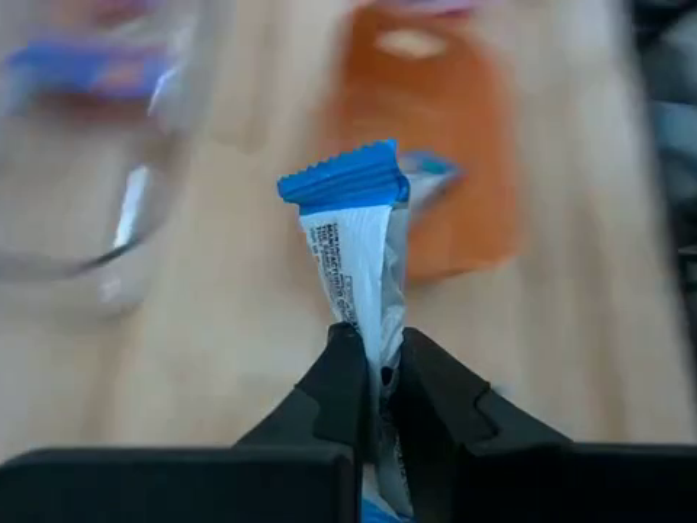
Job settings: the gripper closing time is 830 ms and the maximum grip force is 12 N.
Operator: From where this photo was taken, how far away is the spot at (29, 67)? [mm]
Robot: about 219 mm
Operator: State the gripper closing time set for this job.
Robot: The gripper closing time is 830 ms.
Operator: So how far away from us is the spot at (134, 394) in this picture? [mm]
Robot: about 212 mm
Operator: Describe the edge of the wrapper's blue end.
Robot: The blue end has a zigzag, serrated edge.
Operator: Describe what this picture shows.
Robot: A black gripper holds a blue-and-white wrapped item above a light wooden surface, with a blurry orange object and a clear container behind it.
Operator: The blue-and-white candy at (359, 249) vs the spot at (73, 191): is the first one farther from the camera?
Robot: no
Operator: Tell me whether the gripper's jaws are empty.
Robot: No, they are holding something.
